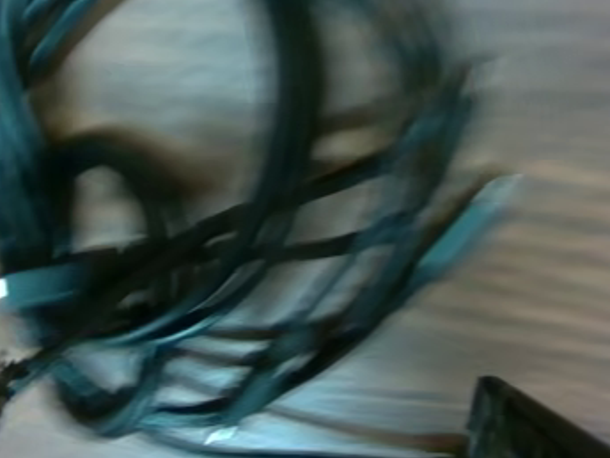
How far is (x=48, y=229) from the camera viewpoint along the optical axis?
15.7 centimetres

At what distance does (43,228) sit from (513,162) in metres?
0.128

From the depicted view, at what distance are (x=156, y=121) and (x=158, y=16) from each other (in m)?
0.027

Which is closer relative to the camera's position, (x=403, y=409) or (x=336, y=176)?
(x=336, y=176)

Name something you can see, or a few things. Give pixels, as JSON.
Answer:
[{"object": "cables", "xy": [208, 213]}]

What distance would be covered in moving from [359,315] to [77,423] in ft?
0.331

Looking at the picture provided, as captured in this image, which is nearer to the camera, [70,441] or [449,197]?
[449,197]

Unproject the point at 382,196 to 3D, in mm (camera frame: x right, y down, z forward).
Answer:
(20, -9, 156)

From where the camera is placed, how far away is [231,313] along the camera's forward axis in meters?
0.171

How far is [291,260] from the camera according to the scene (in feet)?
0.538

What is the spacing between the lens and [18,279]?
0.520 ft

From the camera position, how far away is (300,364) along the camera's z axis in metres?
0.176

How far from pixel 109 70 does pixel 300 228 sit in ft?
0.221

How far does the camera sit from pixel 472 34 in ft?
0.462

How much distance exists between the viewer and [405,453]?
0.186 meters

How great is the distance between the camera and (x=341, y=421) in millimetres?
183

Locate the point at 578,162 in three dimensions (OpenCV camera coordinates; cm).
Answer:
(6.8, -1.7, 15.1)

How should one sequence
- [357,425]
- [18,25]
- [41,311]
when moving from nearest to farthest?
[18,25] → [41,311] → [357,425]
